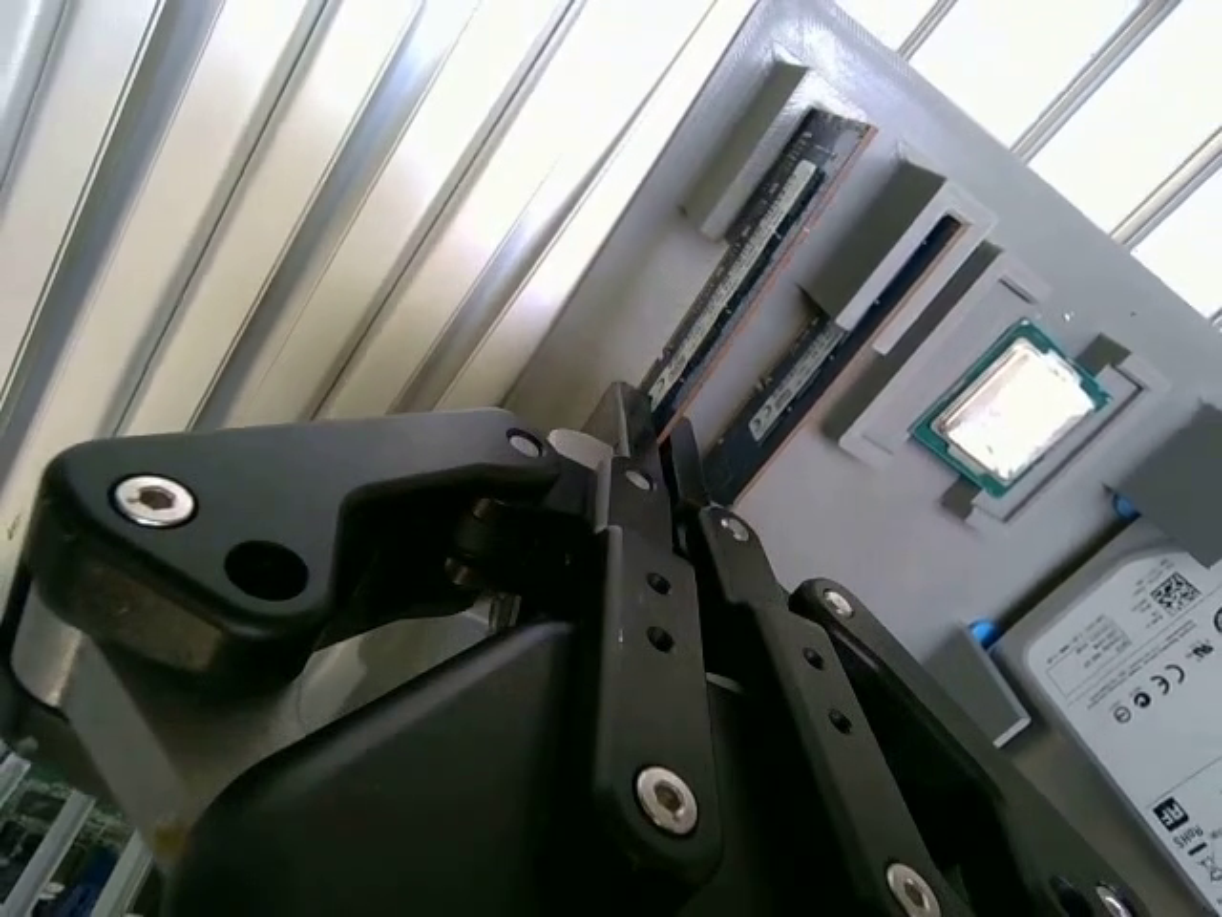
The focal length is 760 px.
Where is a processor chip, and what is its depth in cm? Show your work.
Pixel: (1024, 392)
Edges: (957, 467), (1066, 358)
Size in pixels = sqrt((1066 - 957)^2 + (467 - 358)^2) = 154 px
Actual size: about 3.7 cm
Depth = focal length * actual size / size in pixels = 760 * 3.7 / 154 = 18.3 cm
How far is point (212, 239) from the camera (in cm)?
17.2
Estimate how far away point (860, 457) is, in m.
0.194
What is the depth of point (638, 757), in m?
0.065
